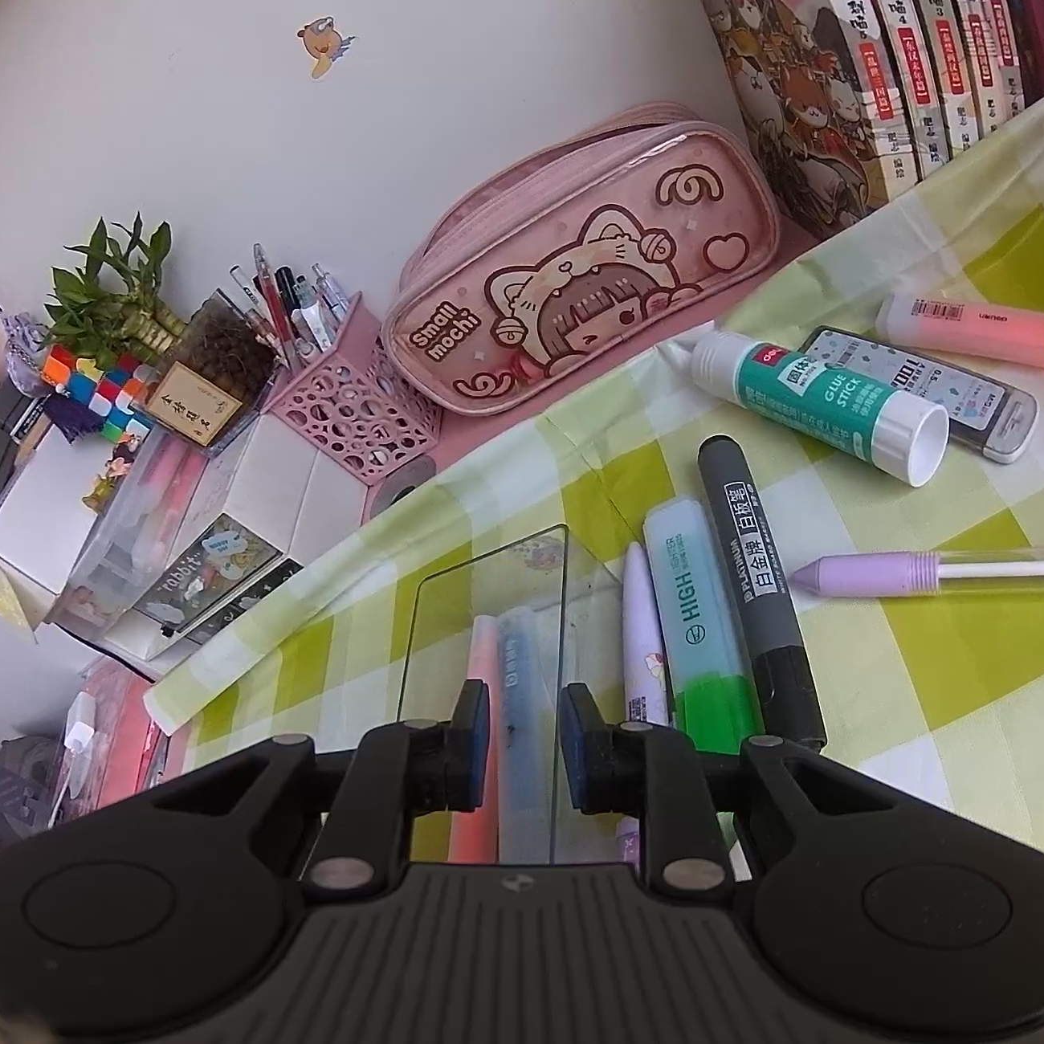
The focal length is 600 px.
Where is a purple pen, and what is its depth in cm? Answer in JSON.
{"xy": [960, 567], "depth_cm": 14.8}
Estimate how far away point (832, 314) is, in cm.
22.2
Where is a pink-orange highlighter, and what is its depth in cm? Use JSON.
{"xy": [983, 328], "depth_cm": 16.3}
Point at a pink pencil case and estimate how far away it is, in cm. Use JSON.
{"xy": [617, 226], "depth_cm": 26.0}
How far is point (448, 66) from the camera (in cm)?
25.6
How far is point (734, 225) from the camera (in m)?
0.260
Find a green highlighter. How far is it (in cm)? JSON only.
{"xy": [715, 701], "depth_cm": 17.2}
